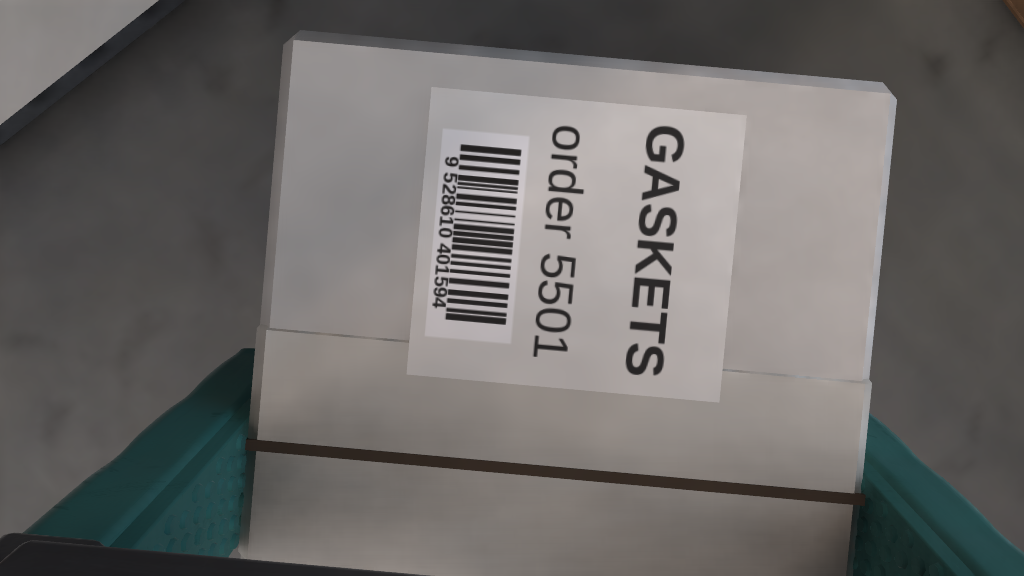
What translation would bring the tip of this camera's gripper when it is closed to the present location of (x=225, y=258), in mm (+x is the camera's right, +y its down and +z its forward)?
(-170, -37, 159)

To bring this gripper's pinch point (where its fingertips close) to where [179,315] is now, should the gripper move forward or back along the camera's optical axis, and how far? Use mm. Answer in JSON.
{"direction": "forward", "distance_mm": 160}

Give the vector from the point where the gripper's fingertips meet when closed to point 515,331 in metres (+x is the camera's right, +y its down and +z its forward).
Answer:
(-0.009, -0.012, -0.083)

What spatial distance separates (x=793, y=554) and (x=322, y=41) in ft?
0.434

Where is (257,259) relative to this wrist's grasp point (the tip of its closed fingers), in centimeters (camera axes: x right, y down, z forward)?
(-15.2, -3.7, 15.9)

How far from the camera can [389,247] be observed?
0.407 ft

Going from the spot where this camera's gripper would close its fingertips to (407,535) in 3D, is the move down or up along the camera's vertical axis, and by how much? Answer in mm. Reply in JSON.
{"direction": "down", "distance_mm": 26}

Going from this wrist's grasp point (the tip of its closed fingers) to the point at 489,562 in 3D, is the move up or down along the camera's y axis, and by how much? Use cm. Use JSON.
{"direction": "down", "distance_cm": 3.2}

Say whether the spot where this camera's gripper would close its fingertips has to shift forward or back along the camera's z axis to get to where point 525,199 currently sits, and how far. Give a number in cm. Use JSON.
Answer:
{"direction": "back", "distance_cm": 8.4}

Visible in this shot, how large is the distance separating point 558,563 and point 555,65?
9.4cm

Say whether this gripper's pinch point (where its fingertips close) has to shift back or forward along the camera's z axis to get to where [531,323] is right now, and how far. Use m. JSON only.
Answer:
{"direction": "back", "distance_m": 0.083}

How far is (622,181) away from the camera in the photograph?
0.123 meters

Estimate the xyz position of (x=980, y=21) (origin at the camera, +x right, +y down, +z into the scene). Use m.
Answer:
(0.260, -0.148, 0.363)

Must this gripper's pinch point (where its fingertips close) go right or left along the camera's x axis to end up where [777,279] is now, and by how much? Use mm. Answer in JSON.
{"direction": "right", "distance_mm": 41}

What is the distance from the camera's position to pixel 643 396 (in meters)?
0.124

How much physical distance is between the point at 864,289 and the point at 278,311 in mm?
111

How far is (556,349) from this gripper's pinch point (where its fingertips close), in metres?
0.084

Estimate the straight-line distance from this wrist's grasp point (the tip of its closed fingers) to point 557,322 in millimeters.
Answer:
84

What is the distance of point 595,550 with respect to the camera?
4.91 inches

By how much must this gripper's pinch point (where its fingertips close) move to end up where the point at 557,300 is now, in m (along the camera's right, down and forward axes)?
(-0.001, -0.018, -0.083)
